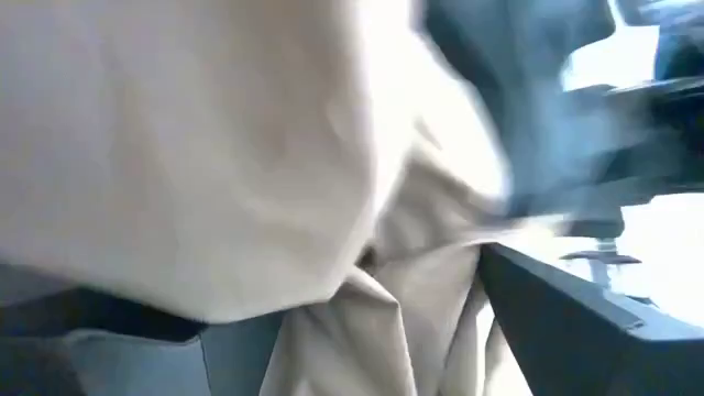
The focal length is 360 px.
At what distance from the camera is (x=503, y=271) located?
0.097 meters

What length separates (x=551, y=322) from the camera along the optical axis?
78 mm

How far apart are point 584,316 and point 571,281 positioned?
0.014 metres

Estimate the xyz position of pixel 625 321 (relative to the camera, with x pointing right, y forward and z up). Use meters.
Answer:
(0.048, 0.063, -0.021)

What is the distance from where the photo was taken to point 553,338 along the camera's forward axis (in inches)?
3.04

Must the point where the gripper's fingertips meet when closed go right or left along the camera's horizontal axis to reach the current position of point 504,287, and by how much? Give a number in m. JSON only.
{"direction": "right", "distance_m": 0.030}

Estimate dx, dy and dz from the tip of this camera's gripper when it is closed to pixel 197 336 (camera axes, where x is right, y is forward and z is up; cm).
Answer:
(-3.6, -5.2, -0.3)

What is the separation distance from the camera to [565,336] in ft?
0.242

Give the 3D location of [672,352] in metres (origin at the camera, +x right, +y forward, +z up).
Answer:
(0.048, 0.053, -0.023)

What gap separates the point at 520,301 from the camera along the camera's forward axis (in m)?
0.089

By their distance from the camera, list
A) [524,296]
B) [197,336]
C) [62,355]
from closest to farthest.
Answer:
1. [62,355]
2. [197,336]
3. [524,296]

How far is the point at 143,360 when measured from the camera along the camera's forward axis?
0.146ft

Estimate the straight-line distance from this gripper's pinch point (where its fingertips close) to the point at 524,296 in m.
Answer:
0.039

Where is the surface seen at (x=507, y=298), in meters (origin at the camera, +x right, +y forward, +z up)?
(0.041, 0.094, -0.026)

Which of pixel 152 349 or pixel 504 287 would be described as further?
pixel 504 287

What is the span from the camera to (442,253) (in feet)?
0.347

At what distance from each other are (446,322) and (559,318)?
1.42 inches

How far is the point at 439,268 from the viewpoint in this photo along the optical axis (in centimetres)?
10.6

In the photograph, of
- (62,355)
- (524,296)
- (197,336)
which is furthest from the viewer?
(524,296)

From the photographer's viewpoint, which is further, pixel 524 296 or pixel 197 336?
pixel 524 296

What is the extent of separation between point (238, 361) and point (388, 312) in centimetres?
3.8

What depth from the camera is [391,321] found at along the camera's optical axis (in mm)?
92

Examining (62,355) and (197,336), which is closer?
(62,355)

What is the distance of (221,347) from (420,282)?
5.8cm
